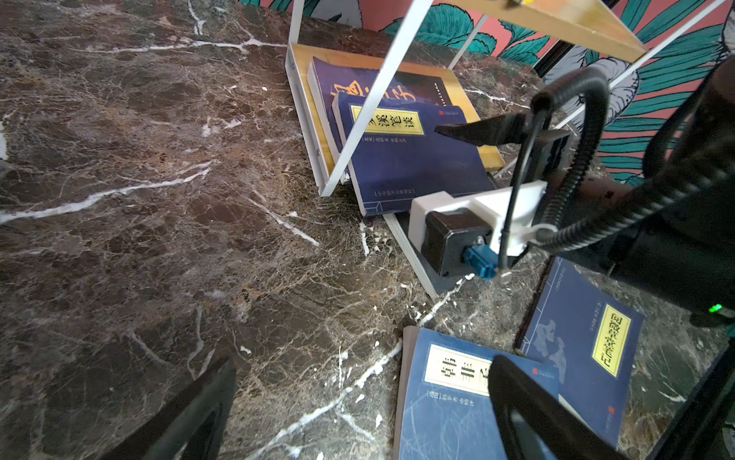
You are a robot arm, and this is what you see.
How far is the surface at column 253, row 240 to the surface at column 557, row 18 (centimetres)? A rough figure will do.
29 cm

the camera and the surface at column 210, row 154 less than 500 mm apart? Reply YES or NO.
YES

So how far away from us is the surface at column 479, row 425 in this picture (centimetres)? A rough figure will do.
24 cm

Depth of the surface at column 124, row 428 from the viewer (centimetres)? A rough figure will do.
17 cm

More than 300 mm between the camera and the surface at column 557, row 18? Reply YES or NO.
NO

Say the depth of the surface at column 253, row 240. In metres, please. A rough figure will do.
0.25 m

